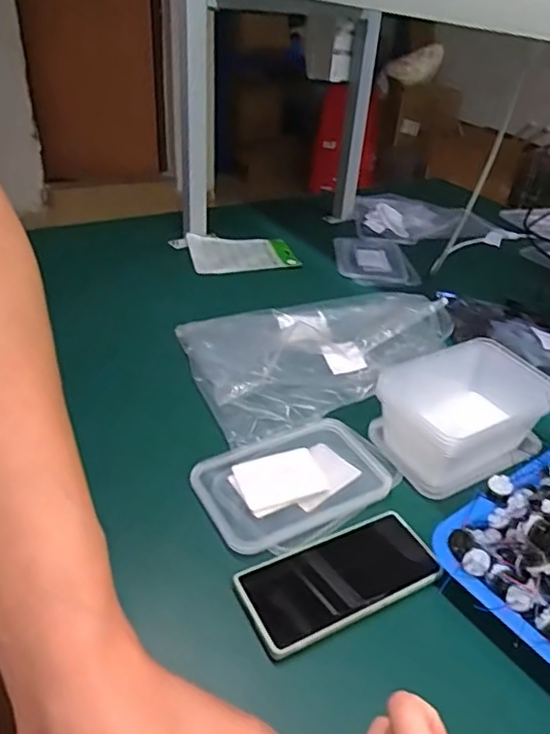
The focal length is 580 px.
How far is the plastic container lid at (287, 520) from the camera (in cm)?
55.2
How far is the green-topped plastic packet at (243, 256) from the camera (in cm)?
94.7
